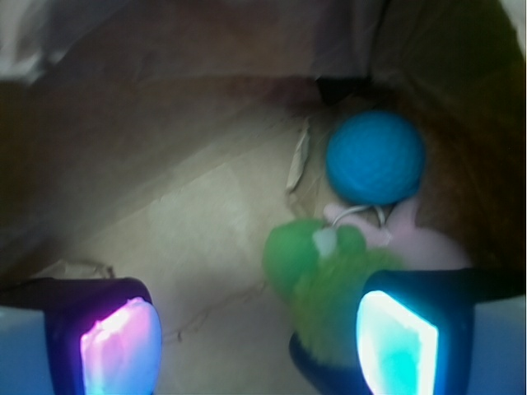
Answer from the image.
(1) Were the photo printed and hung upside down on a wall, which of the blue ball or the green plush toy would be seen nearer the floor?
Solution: the blue ball
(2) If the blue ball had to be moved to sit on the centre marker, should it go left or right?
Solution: left
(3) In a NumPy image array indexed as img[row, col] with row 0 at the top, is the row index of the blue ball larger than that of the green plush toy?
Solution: no
